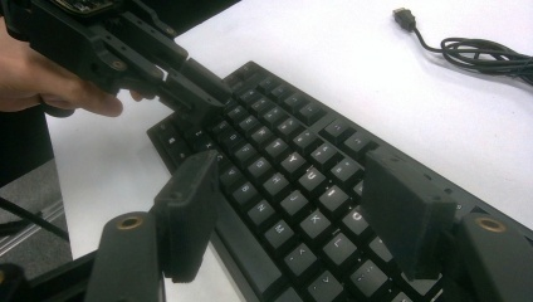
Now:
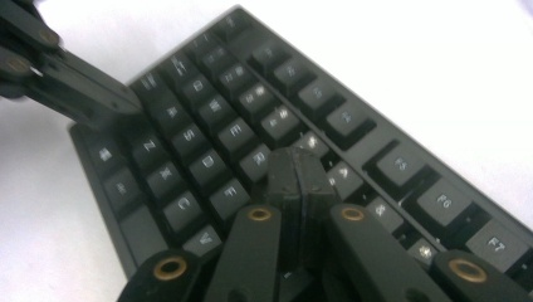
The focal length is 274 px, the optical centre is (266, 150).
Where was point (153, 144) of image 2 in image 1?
[201, 132]
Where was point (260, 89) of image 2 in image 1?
[263, 100]
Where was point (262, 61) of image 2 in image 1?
[264, 86]
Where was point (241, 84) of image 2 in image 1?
[252, 99]
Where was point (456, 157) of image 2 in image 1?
[378, 131]
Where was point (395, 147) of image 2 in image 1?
[335, 120]
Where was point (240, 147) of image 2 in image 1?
[251, 129]
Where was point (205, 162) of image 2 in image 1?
[231, 138]
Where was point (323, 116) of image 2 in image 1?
[298, 110]
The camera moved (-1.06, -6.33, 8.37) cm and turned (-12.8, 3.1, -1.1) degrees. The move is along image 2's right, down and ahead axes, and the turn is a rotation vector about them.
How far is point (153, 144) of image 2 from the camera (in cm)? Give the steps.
Match in image 1: (201, 132)
Lens distortion: small
With the camera's turn undone = (201, 132) rotated by (12.8, -3.1, 1.1) degrees = (183, 66)
Disparity in y = 66 - 144 = -78 px
Pixels from centre = 66 - 150 = -84 px
Depth = (focal length * move down - pixels from centre * move ahead) / disparity = (274 * (-6.33) - (-84) * 8.37) / (-78) = (-1734.42 - (-703.08)) / (-78) = -1031.34 / (-78) = 13.2 cm
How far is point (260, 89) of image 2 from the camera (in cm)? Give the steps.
Match in image 1: (263, 100)
Lens distortion: small
With the camera's turn undone = (263, 100) rotated by (12.8, -3.1, 1.1) degrees = (249, 33)
Disparity in y = 33 - 89 = -56 px
Pixels from centre = 33 - 150 = -117 px
Depth = (focal length * move down - pixels from centre * move ahead) / disparity = (274 * (-6.33) - (-117) * 8.37) / (-56) = (-1734.42 - (-979.29)) / (-56) = -755.13 / (-56) = 13.5 cm
